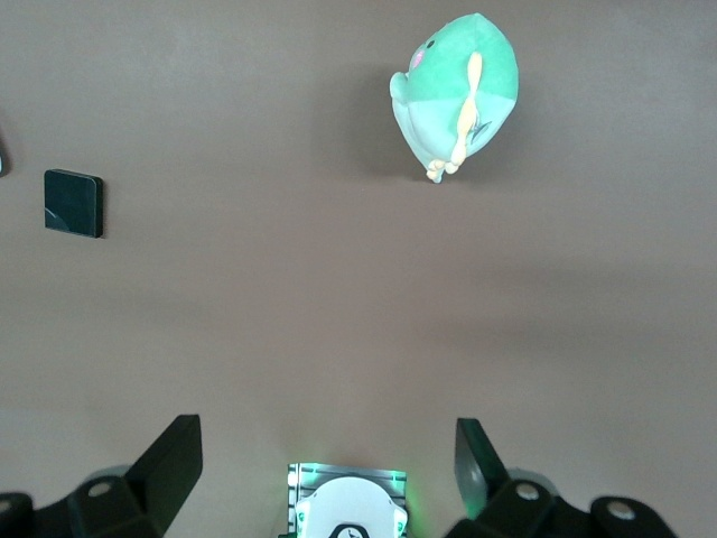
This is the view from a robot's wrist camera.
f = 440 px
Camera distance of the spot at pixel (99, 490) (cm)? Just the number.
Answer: 10.5
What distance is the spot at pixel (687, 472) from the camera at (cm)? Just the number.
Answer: 68.2
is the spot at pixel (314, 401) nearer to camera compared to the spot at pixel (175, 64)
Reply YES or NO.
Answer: NO
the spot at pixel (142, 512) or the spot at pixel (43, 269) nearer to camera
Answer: spot at pixel (142, 512)
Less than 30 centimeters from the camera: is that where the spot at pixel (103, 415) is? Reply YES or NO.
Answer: NO
